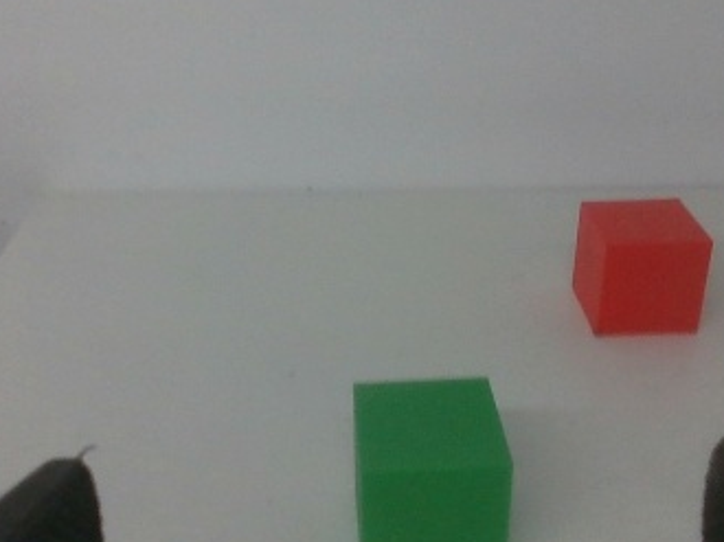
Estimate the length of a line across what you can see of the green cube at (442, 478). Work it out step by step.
Physical size ≈ 5.1 cm
Edge pixels: (356, 482), (509, 475)
Size in pixels = √((509 − 356)² + (482 − 475)²) = 153 px
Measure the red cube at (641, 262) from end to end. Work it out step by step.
Physical size ≈ 6.7 cm
Edge pixels: (640, 201), (644, 333)
Size in pixels = √((644 − 640)² + (333 − 201)²) = 132 px
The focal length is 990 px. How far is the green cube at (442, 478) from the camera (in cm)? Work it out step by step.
Distance from the camera = focal length × physical size ÷ size in pixels = 990 × 5.1 ÷ 153 = 33.0 cm
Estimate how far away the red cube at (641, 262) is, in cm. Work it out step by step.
Distance from the camera = focal length × physical size ÷ size in pixels = 990 × 6.7 ÷ 132 = 50.2 cm
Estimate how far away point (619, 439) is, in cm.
42.5
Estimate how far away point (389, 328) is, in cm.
51.0
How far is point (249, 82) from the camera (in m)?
0.630
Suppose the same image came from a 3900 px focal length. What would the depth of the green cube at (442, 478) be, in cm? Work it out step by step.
Distance from the camera = focal length × physical size ÷ size in pixels = 3900 × 5.1 ÷ 153 = 130.0 cm
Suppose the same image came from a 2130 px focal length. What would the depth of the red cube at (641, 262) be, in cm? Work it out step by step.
Distance from the camera = focal length × physical size ÷ size in pixels = 2130 × 6.7 ÷ 132 = 108.1 cm
